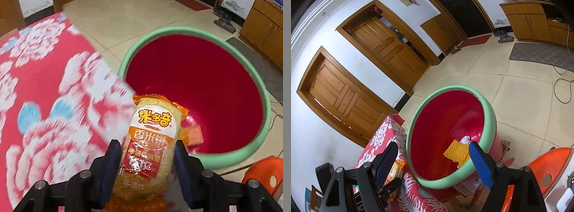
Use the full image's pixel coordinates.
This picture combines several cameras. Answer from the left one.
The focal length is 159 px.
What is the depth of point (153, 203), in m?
0.087
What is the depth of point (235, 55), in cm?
26.0
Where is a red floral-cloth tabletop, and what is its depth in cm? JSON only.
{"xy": [29, 93], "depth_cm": 14.9}
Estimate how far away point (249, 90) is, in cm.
24.6
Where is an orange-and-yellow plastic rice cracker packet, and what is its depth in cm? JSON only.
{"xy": [149, 155], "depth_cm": 10.1}
